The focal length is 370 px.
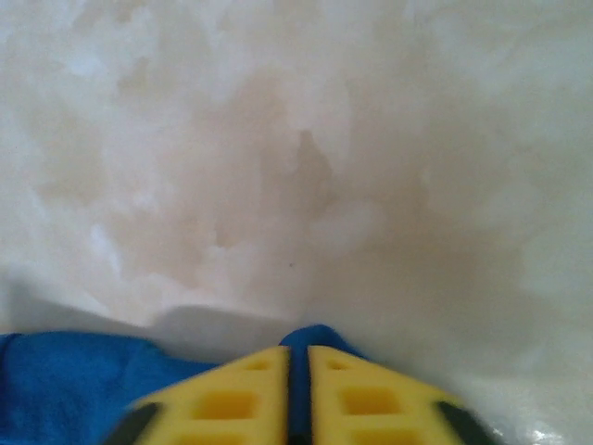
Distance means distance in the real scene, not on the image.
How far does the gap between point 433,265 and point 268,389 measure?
4.9 centimetres

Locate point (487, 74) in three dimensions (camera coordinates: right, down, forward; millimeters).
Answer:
(42, -33, 79)

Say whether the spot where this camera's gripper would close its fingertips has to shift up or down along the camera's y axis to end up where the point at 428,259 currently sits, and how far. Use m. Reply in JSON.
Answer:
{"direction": "up", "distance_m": 0.027}

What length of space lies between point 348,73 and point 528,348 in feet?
0.258

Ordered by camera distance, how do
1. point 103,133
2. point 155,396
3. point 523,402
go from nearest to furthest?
point 155,396, point 523,402, point 103,133

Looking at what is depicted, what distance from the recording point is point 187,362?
0.371ft

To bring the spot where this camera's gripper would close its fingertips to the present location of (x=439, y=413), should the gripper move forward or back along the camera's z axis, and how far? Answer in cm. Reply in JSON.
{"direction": "back", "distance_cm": 3.3}

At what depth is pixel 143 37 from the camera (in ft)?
0.332

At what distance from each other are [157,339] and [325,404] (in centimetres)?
7.6

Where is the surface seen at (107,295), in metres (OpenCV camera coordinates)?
(-0.064, 0.023, 0.122)

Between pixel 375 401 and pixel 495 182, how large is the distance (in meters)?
0.055

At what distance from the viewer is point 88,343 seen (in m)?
0.122

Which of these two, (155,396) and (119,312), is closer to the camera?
(155,396)

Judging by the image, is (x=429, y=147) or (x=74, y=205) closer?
(x=429, y=147)

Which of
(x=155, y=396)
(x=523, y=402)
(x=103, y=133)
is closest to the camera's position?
(x=155, y=396)

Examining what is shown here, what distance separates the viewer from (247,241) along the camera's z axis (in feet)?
0.339

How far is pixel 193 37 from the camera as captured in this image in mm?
97

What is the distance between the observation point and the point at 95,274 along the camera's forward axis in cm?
12.2

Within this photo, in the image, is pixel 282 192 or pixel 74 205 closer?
pixel 282 192

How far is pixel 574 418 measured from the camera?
0.086 metres

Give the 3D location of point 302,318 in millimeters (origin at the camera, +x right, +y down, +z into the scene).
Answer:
(2, 26, 102)

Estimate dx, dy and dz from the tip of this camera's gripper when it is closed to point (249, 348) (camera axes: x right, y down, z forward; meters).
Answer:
(-0.015, 0.001, 0.016)

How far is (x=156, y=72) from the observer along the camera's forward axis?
10.2 cm

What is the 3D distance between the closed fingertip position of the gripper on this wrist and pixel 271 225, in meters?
0.037

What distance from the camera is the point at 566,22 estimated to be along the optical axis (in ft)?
0.240

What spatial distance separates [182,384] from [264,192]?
5.1 centimetres

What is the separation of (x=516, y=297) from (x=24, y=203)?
0.155m
